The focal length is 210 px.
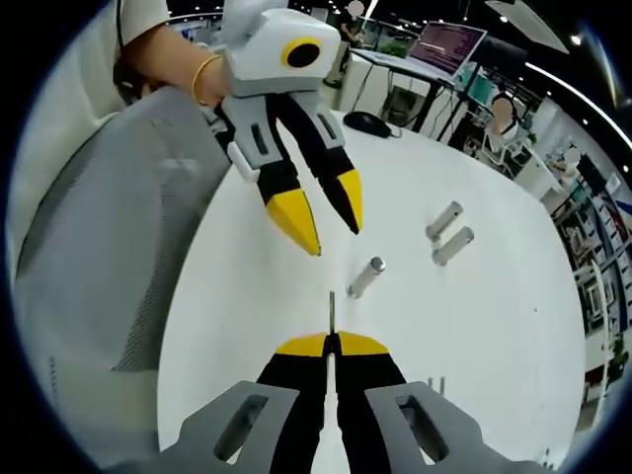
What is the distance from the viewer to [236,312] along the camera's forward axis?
177 mm

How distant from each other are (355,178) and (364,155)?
0.23 meters

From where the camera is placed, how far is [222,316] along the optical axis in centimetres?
17.1

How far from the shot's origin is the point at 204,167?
24.5cm

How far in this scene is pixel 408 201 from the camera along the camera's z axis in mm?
307

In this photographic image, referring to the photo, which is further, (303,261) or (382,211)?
(382,211)

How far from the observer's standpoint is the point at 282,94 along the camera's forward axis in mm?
132

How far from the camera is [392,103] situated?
6.589 ft

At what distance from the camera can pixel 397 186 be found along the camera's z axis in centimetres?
32.3

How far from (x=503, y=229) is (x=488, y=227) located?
7.0 cm

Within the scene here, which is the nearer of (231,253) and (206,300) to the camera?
(206,300)

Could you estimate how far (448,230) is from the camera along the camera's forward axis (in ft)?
0.96

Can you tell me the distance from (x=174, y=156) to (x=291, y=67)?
0.626 ft

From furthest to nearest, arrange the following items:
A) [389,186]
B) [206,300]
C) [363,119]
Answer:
[363,119] > [389,186] > [206,300]

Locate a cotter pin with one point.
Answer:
[331, 311]

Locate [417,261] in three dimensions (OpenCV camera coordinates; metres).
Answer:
(0.115, 0.025, 0.248)

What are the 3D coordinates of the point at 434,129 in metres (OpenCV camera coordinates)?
(1.055, -1.087, 1.632)

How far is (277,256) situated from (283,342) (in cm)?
8.9
